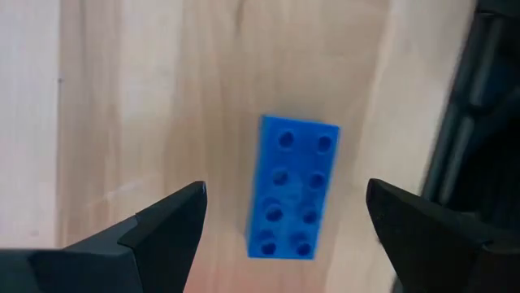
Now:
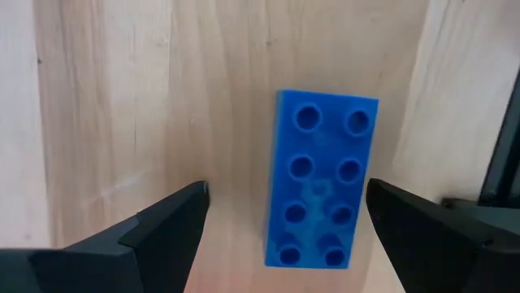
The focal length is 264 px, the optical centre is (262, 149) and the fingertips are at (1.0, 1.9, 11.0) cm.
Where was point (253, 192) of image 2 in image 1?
[238, 196]
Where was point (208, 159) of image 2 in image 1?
[201, 169]
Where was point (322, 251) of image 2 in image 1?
[294, 244]
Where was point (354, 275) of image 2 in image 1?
[319, 265]
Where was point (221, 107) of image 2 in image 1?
[215, 126]
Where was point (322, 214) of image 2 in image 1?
[295, 215]
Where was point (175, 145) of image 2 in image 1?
[173, 155]
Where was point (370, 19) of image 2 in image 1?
[335, 63]
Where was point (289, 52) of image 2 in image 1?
[272, 85]
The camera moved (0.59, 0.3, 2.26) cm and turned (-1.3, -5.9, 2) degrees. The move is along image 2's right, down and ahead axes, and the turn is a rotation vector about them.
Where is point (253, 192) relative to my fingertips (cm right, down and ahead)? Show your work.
Same point in image 1: (238, 196)
Lens distortion: small
Corrected for the turn = (238, 196) rotated by (1.3, 5.9, -2) degrees = (267, 190)
Parallax in x = 267 - 253 = 14 px
Pixels from centre = 267 - 262 = 5 px
Depth = (focal length * move right - pixels from centre * move ahead) / parallax = (264 * 0.59 - 5 * 2.26) / 14 = (155.76 - 11.3) / 14 = 144.46 / 14 = 10.3 cm
Right of the camera = (x - centre x) * depth / focal length = (253 - 262) * 10.3 / 264 = -0.4 cm
Down from the camera = (y - centre y) * depth / focal length = (192 - 149) * 10.3 / 264 = 1.7 cm
Offset = (right, down, depth) - fingertips = (-0.4, 1.7, 10.3) - (1.0, 1.9, 11.0) = (-1.4, -0.2, -0.7) cm
Between the fingers? yes
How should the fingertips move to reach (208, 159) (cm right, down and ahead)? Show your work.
Same point in image 1: (201, 169)
Lens distortion: small
Corrected for the turn = (201, 169) rotated by (1.3, 5.9, -2) degrees = (230, 164)
Parallax in x = 230 - 208 = 22 px
Pixels from centre = 230 - 262 = -32 px
Depth = (focal length * move right - pixels from centre * move ahead) / parallax = (264 * 0.59 - (-32) * 2.26) / 22 = (155.76 - (-72.32)) / 22 = 228.08 / 22 = 10.4 cm
Right of the camera = (x - centre x) * depth / focal length = (208 - 262) * 10.4 / 264 = -2.1 cm
Down from the camera = (y - centre y) * depth / focal length = (159 - 149) * 10.4 / 264 = 0.4 cm
Offset = (right, down, depth) - fingertips = (-2.1, 0.4, 10.4) - (1.0, 1.9, 11.0) = (-3.1, -1.5, -0.6) cm
Between the fingers? maybe
